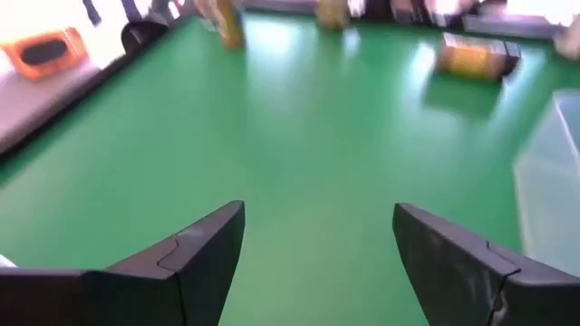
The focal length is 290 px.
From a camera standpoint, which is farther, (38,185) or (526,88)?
(526,88)

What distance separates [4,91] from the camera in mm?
1828

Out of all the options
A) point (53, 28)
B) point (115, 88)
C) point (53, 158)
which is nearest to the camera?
point (53, 158)

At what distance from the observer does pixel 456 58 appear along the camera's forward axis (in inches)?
16.34

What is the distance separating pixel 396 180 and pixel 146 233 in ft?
0.799

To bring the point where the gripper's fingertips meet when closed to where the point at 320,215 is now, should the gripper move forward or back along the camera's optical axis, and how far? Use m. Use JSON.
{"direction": "forward", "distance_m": 0.163}

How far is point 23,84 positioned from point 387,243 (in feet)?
8.281

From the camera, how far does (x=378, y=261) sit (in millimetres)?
243

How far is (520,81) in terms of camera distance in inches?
16.80

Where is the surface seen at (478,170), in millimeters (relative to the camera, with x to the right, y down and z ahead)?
(197, 5, 310)

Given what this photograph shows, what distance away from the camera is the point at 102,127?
35.7cm

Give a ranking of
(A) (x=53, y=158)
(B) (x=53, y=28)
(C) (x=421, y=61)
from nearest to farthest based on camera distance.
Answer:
(A) (x=53, y=158) < (C) (x=421, y=61) < (B) (x=53, y=28)

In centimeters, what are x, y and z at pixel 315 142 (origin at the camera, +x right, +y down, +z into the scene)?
(2.6, -2.7, 33.9)

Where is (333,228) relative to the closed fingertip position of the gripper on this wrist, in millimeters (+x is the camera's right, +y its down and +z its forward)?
(26, 37, 154)

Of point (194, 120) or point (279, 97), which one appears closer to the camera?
point (194, 120)

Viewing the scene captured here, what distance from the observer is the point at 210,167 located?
312mm

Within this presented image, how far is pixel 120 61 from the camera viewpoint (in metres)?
0.439

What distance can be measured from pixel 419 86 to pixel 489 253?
39.5 centimetres

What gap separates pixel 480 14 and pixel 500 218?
439 millimetres

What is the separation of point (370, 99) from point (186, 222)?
0.278 metres

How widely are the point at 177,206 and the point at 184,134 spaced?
0.343 ft

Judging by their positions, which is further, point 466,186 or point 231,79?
point 231,79

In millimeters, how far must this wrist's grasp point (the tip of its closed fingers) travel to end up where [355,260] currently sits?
153

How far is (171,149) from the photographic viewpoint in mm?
330

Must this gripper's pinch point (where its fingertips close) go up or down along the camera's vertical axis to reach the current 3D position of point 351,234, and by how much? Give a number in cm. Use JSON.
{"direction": "down", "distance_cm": 4.2}

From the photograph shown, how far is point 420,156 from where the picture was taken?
0.324 m

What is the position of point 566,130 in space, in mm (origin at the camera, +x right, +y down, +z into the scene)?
(234, -30, 248)
